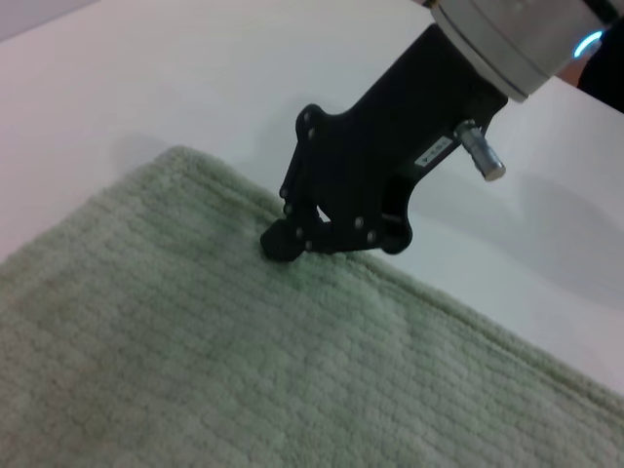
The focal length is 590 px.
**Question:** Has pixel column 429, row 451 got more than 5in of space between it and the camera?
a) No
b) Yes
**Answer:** b

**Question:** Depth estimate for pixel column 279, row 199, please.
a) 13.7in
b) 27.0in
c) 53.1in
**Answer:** a

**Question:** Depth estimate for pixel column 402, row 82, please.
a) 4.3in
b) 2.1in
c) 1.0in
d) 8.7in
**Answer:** d

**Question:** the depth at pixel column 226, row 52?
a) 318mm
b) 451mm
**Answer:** b

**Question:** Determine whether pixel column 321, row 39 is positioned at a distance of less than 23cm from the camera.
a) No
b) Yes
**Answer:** a

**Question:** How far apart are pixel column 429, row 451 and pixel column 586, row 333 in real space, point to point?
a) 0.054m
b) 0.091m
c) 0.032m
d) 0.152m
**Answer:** d

